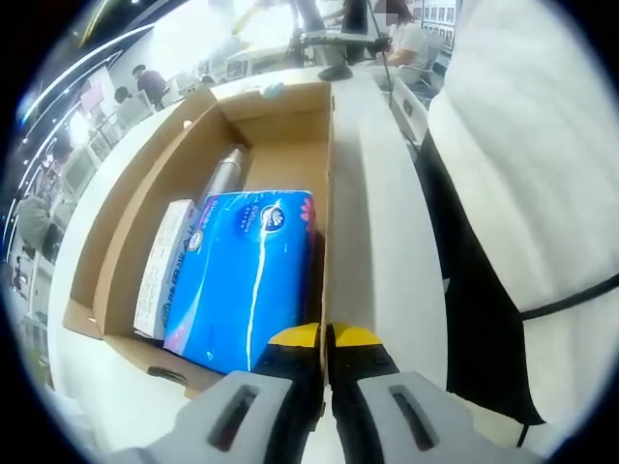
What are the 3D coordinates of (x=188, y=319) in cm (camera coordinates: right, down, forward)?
(-8.4, 5.4, 10.3)

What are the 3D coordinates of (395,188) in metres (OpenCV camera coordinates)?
(0.085, -0.052, 0.214)

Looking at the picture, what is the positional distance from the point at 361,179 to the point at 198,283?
0.633 ft

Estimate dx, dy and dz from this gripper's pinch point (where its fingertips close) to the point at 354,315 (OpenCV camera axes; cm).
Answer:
(3.1, 1.3, 2.8)

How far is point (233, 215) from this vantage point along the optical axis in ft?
0.446

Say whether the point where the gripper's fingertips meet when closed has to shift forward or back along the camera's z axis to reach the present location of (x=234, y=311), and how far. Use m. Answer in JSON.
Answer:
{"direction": "back", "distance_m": 0.020}

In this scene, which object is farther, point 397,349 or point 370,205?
point 370,205

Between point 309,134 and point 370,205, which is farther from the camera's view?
point 309,134

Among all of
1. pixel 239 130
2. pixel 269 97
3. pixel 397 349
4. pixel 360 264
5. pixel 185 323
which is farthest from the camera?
pixel 239 130

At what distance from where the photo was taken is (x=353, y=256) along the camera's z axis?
17.9 centimetres

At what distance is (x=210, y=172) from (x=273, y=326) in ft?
0.619

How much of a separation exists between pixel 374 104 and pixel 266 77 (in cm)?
40.4

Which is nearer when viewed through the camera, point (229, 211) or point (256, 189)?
point (229, 211)

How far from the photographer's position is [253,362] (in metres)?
0.090

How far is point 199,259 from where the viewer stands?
122mm

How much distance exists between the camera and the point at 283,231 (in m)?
0.128

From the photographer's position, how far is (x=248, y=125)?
234 mm

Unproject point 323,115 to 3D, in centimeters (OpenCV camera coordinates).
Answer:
(0.5, -15.2, 22.7)

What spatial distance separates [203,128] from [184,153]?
0.153 feet

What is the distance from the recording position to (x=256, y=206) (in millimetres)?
138

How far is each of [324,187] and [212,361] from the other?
190 millimetres

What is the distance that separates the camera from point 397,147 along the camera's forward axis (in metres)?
0.251

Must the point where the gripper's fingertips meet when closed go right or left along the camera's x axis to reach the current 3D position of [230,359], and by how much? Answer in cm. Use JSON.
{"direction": "left", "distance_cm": 4.7}

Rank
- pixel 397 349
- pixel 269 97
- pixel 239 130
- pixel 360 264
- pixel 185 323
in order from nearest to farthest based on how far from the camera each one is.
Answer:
1. pixel 185 323
2. pixel 397 349
3. pixel 360 264
4. pixel 269 97
5. pixel 239 130

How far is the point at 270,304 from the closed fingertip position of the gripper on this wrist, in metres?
0.033

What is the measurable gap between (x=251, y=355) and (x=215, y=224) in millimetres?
92

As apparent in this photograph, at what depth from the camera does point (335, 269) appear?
17.4cm
